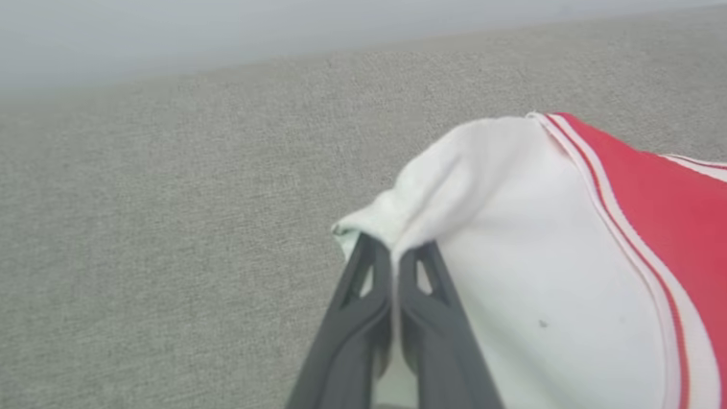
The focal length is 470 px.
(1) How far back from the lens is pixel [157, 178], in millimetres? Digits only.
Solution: 274
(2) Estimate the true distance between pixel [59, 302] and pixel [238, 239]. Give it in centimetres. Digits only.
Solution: 8.2
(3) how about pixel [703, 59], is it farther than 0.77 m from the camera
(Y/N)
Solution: N
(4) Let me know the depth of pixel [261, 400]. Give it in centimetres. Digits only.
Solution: 19.5
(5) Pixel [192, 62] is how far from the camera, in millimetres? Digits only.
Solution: 506
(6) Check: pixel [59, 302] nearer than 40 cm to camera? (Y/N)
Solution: Y
